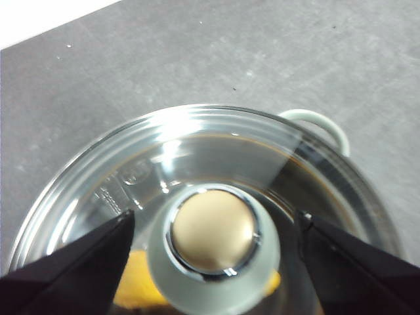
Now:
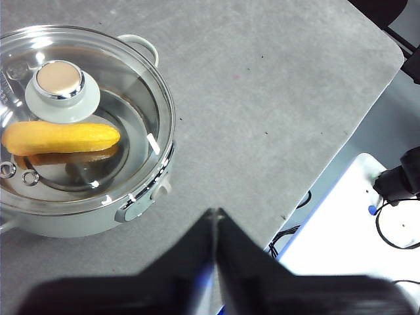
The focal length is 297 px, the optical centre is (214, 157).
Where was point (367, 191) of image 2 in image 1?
out of view
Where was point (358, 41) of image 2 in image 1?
out of view
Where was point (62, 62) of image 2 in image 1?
[217, 189]
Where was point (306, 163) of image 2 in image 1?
out of view
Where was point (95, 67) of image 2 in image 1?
[244, 162]
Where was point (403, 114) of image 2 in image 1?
out of view
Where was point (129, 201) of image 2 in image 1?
out of view
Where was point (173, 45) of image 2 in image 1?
[330, 110]
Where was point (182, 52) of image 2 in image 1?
[344, 119]
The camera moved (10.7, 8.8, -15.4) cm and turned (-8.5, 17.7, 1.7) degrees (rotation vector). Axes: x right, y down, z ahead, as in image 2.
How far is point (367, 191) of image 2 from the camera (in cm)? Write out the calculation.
Match in image 1: out of view, so can't triangulate
Estimated depth ≈ 66.1 cm
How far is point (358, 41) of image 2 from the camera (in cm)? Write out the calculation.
Match in image 1: out of view, so can't triangulate
Estimated depth ≈ 74.6 cm
